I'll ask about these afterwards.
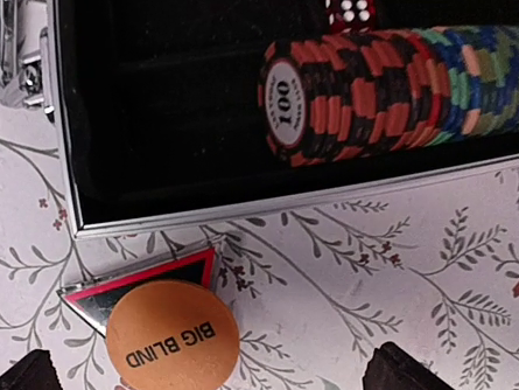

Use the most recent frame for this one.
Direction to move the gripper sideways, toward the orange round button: left.
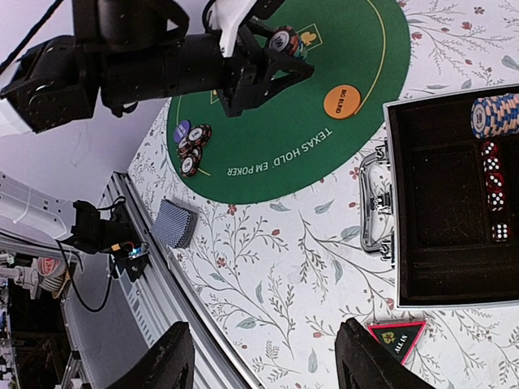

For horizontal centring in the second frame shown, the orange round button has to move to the left.
